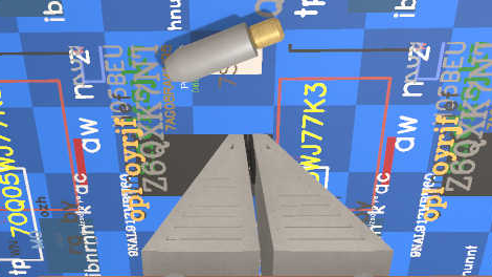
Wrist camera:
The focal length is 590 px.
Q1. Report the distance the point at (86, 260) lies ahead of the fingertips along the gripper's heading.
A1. Something like 104 mm.

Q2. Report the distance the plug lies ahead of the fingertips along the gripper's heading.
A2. Something like 88 mm.

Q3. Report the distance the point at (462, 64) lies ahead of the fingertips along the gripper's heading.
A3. Something like 102 mm.

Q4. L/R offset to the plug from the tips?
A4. I'd say 5 mm left.

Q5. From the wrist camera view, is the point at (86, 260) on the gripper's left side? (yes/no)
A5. yes

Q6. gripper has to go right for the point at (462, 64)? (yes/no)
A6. yes

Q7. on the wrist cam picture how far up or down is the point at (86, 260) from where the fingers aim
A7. Estimate: 149 mm down.

